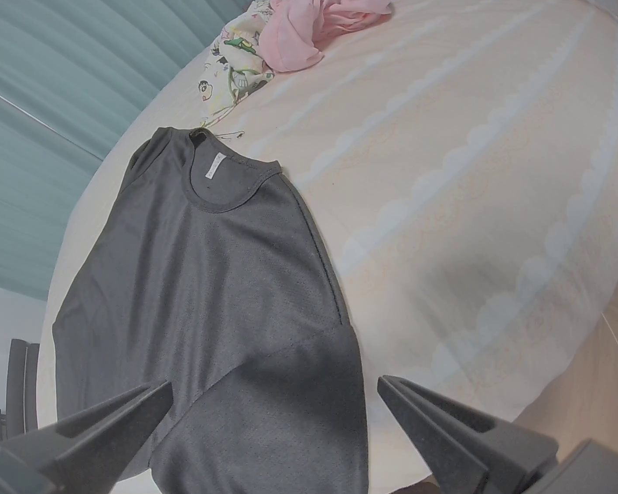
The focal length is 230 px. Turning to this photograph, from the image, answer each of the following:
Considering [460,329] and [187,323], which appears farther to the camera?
[187,323]

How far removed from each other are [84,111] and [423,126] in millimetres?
1730

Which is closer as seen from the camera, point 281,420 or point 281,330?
point 281,420

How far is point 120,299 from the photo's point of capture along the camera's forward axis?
0.213 m

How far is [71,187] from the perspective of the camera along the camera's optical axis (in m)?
1.028

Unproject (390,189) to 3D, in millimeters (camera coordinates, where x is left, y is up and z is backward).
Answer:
(-52, 36, -142)

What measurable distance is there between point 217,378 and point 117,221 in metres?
0.359

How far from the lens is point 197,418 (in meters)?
0.111

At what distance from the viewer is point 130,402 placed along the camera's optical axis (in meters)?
0.050

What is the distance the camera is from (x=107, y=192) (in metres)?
0.478

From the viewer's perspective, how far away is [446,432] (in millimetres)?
48

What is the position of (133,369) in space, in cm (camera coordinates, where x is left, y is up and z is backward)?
(16.9, -11.9, -15.9)

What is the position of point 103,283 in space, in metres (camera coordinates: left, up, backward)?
(0.312, -0.050, -0.255)

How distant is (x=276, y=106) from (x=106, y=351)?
1.197 ft

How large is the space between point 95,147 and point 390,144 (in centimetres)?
175.6

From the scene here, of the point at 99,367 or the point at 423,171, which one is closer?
the point at 423,171

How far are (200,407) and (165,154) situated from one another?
360mm

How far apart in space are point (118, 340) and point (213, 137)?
0.273 meters

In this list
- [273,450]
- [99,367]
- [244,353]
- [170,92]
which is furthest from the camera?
[170,92]

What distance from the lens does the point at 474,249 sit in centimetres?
10.8

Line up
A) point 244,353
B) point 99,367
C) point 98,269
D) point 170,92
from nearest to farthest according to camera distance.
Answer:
point 244,353 < point 99,367 < point 98,269 < point 170,92

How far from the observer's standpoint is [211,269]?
0.169 m

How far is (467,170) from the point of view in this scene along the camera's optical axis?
12.6 cm
